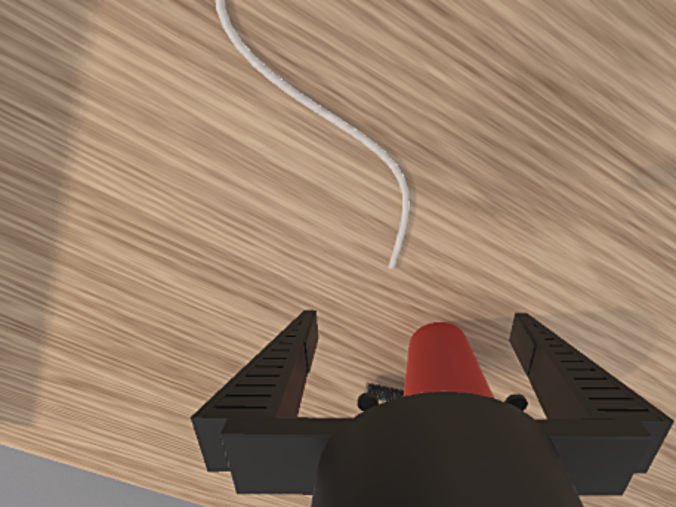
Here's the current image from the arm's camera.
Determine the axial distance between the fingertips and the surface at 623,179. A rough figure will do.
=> 14 centimetres
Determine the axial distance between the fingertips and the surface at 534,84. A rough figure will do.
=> 14 centimetres
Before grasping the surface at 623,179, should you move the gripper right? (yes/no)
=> Yes
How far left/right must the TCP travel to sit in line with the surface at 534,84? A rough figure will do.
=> Right by 9 centimetres
